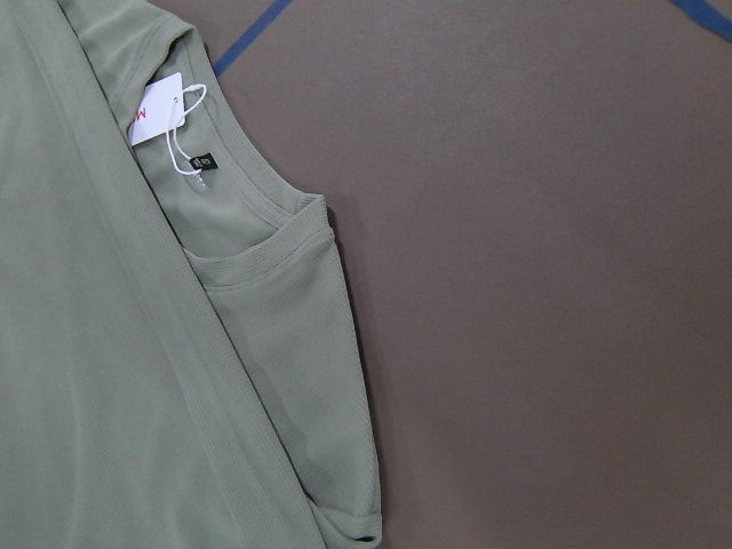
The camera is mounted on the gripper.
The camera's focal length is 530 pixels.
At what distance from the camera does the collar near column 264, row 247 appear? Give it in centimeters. 31.7
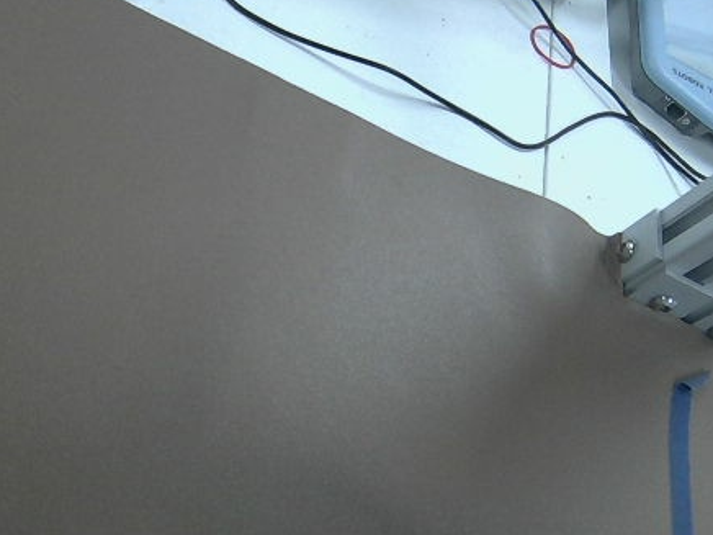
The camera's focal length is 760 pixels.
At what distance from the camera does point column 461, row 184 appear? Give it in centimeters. 31.3
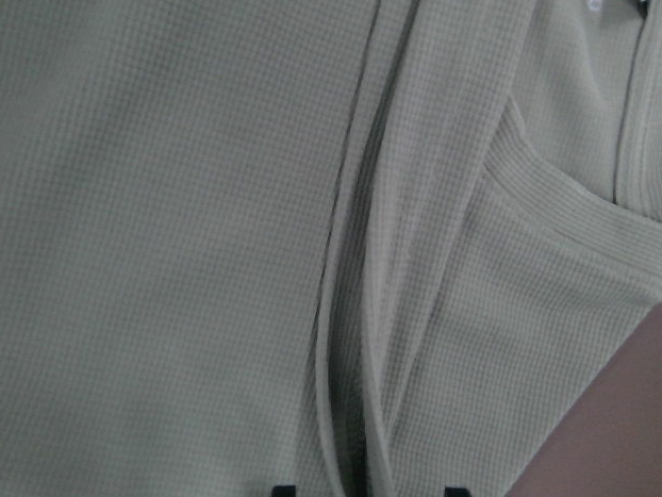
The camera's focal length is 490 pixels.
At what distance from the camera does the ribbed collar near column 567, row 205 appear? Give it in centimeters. 17.6
